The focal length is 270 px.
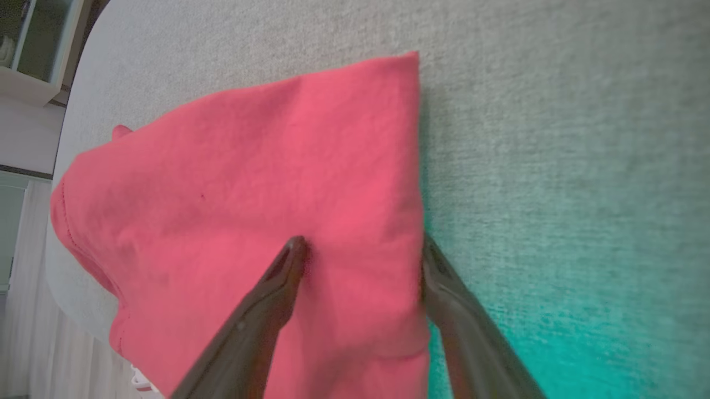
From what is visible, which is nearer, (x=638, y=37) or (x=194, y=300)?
(x=638, y=37)

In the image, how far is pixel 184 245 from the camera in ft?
0.467

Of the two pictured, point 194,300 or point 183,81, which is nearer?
point 194,300

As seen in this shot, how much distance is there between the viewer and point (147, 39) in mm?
216

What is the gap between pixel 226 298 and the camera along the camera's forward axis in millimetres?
128

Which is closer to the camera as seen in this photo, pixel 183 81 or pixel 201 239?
pixel 201 239

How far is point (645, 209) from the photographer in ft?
0.198

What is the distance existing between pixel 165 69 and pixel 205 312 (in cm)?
17.7

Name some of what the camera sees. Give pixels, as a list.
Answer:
- grey cushion (554,139)
- folded red garment (249,167)

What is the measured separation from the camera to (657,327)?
0.061m

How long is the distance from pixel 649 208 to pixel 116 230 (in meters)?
0.222

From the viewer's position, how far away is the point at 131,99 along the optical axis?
0.737 ft

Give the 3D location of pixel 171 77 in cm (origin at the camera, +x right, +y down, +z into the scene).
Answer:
(-12.9, -10.1, 18.7)

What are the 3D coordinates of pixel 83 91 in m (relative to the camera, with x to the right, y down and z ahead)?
(-0.346, -0.166, 0.330)

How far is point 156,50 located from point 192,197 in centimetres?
15.7

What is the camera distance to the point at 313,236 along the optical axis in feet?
0.348

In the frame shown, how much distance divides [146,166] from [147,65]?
0.451ft

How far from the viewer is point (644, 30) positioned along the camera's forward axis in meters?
0.061
